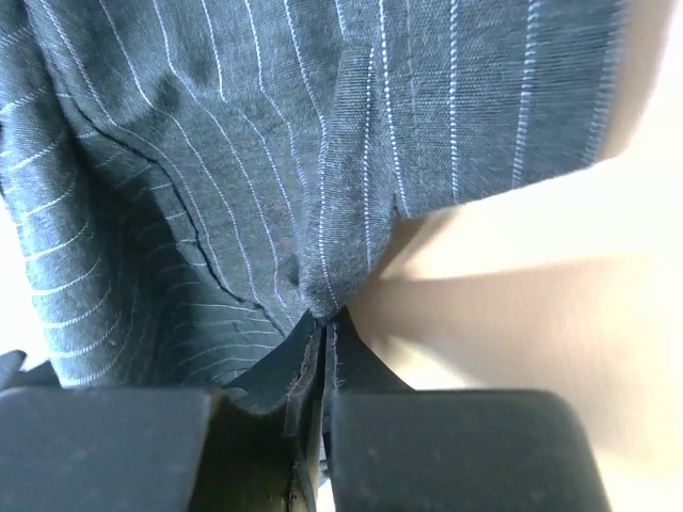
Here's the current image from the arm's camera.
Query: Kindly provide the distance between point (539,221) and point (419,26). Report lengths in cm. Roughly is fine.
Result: Close to 5 cm.
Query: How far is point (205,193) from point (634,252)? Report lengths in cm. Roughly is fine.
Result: It's about 13 cm.
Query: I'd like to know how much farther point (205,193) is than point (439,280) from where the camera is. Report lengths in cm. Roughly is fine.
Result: Estimated 3 cm.
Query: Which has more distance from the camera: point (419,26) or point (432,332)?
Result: The more distant is point (432,332).
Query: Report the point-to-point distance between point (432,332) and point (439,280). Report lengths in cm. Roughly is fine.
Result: Straight line: 2 cm.
